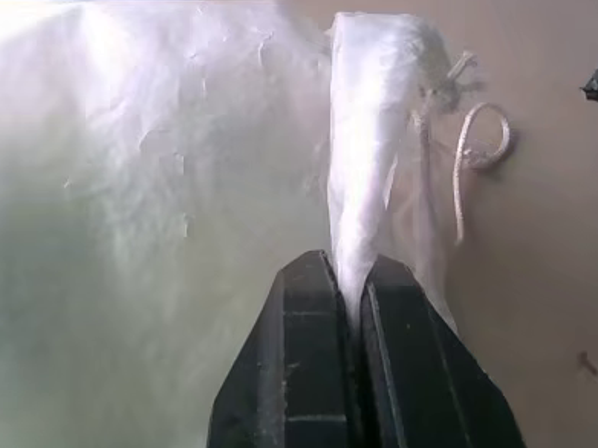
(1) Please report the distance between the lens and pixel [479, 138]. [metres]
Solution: About 0.250 m.
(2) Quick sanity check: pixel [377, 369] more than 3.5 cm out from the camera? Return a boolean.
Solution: True
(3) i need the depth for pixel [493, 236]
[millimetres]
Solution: About 220 mm.
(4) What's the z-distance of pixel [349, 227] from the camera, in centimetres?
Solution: About 8.6 cm.
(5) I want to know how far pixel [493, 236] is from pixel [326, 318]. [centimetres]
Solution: About 16.3 cm.
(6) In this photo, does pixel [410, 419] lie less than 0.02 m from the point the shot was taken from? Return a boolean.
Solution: False
